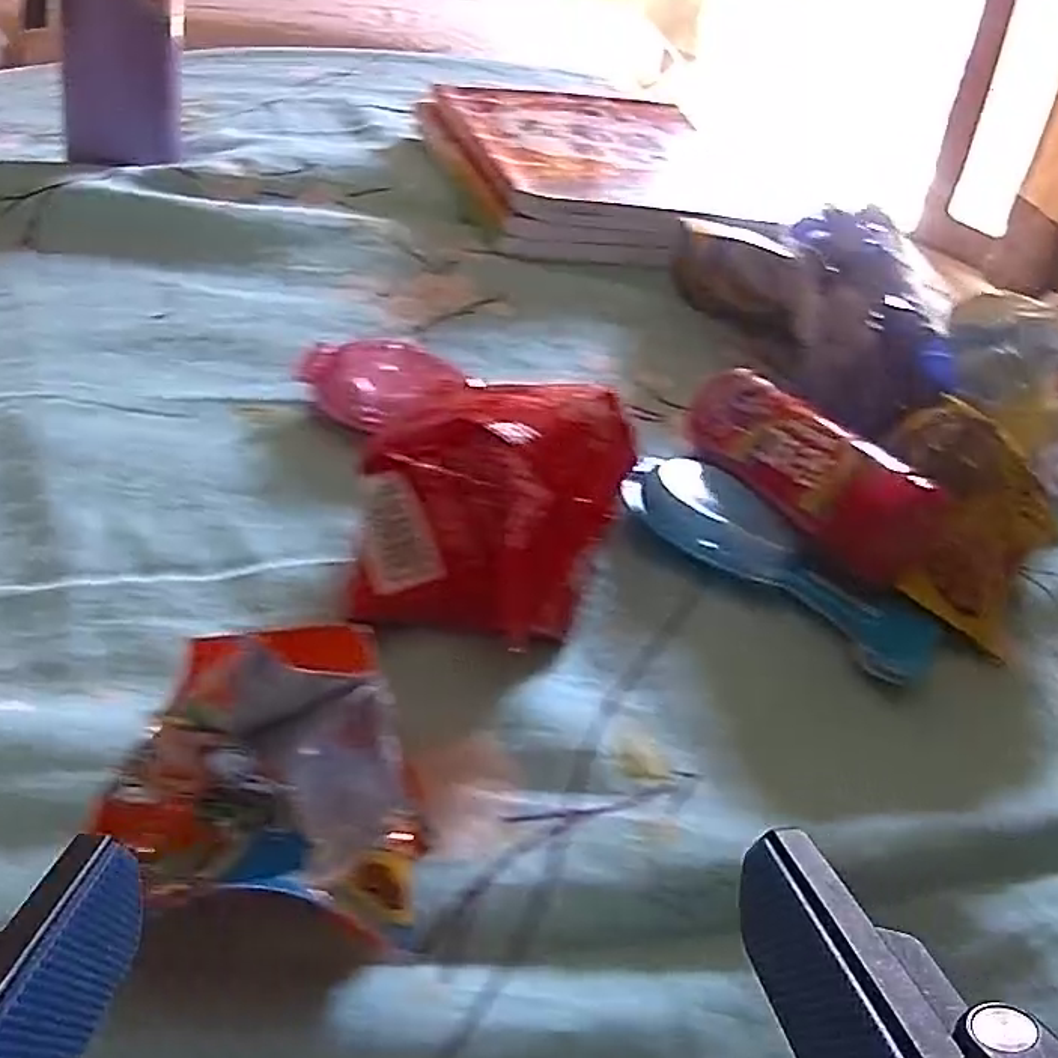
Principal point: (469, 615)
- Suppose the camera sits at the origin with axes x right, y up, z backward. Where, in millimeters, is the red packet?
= (14, 20, -211)
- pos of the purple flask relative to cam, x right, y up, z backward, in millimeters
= (-143, 275, -348)
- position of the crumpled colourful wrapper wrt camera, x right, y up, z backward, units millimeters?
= (-29, -32, -156)
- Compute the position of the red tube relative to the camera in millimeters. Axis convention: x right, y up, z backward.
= (105, 37, -245)
